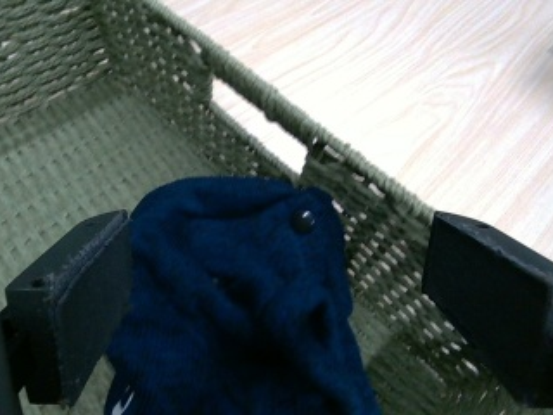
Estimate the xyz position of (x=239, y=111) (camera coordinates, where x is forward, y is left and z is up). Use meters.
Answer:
(0.347, 0.035, 0.089)

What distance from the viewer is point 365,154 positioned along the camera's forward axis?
13.36 inches

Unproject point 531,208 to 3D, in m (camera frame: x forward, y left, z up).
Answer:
(0.334, -0.214, -0.001)

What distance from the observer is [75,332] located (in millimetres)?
66

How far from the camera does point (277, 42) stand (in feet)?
1.336

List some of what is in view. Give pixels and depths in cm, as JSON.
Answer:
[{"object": "dark blue cloth", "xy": [242, 303], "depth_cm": 17.1}]

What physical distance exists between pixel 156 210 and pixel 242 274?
0.056 metres

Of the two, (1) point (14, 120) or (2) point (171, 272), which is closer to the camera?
(2) point (171, 272)

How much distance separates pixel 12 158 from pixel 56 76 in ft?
0.259

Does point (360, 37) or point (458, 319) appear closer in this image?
point (458, 319)

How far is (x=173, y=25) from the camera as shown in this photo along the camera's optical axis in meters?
0.216

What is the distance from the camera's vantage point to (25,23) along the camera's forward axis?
26.1 cm

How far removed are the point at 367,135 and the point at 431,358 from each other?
0.195 meters

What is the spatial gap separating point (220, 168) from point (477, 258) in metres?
0.235

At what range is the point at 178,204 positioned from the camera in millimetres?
199

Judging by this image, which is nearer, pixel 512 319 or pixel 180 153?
pixel 512 319

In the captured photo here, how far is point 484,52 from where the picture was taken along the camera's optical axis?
0.444 metres

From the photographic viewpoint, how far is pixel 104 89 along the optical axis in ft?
1.092
